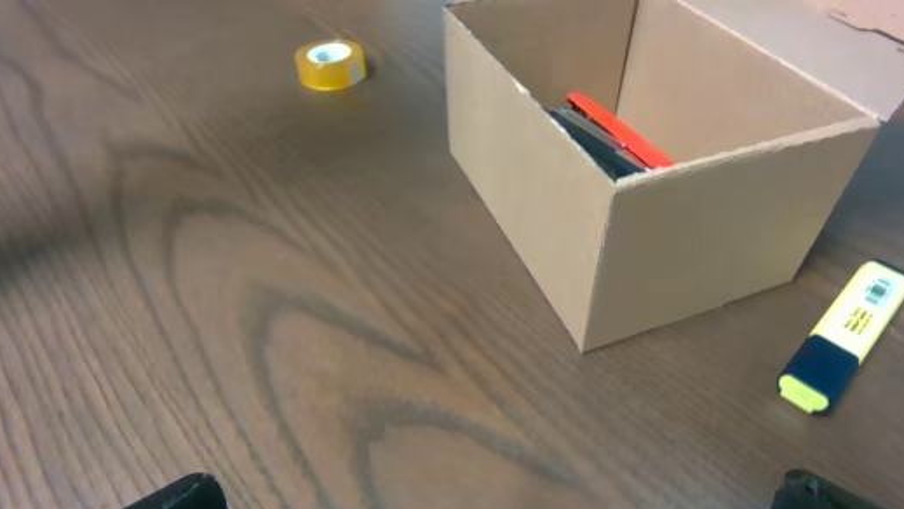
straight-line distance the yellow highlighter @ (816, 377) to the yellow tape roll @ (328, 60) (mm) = 411
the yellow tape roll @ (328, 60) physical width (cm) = 5.5
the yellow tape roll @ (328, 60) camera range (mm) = 451
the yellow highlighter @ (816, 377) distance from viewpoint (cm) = 25.3
